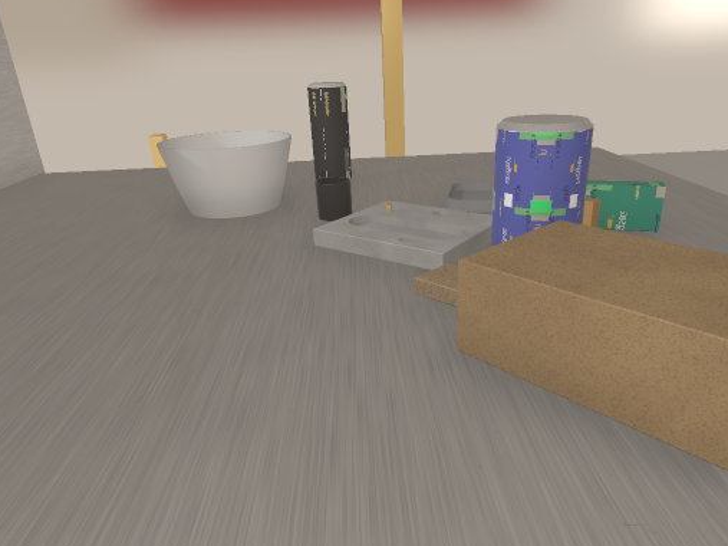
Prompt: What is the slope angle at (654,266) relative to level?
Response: Approx. 0 degrees

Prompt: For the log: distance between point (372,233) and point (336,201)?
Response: Approx. 0.112 m

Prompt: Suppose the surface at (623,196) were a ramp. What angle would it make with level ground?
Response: Approx. 90 degrees

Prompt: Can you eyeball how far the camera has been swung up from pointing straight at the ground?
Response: Approx. 69 degrees

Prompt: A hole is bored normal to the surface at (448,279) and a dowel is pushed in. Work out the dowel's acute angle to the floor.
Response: Approx. 89 degrees

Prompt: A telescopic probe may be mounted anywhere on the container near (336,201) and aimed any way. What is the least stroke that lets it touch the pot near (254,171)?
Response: Approx. 0.056 m

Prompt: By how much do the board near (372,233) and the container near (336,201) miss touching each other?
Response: Approx. 0.029 m

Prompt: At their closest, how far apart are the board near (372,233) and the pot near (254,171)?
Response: Approx. 0.127 m

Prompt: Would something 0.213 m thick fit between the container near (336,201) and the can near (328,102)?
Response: Nope

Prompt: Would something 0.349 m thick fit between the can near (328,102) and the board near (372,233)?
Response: Nope

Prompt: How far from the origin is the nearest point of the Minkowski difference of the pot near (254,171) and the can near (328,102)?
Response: Approx. 0.067 m

